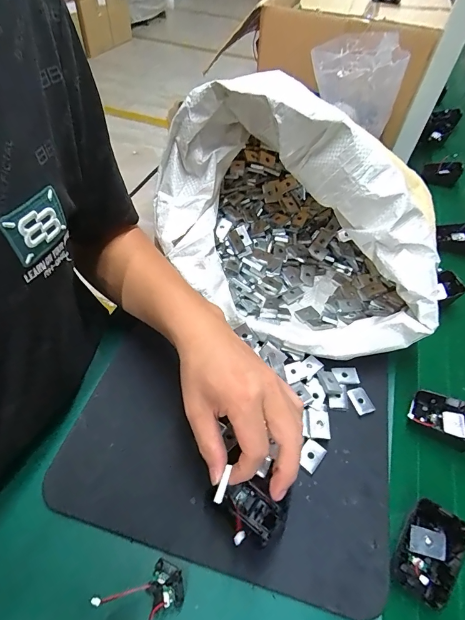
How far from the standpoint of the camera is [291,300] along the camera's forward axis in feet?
1.508

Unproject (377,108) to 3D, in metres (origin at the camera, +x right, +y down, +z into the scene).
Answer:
(0.245, -0.342, 0.596)

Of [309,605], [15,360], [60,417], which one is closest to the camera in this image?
[15,360]

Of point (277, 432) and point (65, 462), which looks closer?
point (277, 432)

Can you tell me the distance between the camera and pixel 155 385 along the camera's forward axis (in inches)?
14.74

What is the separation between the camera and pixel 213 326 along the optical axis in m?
0.305

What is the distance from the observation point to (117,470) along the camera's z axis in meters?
0.322

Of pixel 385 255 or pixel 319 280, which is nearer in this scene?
pixel 385 255

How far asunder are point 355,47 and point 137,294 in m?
0.564

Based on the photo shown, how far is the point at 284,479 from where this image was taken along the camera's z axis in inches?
10.38

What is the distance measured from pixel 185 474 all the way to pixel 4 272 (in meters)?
0.227

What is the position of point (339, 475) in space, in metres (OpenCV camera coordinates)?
(0.101, 0.156, 0.332)

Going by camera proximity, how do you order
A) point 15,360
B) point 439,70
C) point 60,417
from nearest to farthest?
point 15,360
point 60,417
point 439,70

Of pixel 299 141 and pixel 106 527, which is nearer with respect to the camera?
pixel 106 527

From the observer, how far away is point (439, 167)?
76.5cm

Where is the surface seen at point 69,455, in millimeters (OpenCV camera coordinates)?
(-151, 135, 326)

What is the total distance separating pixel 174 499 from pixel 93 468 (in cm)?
8.0

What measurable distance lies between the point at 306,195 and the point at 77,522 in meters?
0.502

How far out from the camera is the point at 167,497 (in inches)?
12.23

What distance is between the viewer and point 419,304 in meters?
0.371

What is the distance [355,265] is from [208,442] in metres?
0.348

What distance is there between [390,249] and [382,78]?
1.158 ft

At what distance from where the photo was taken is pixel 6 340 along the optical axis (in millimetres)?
224
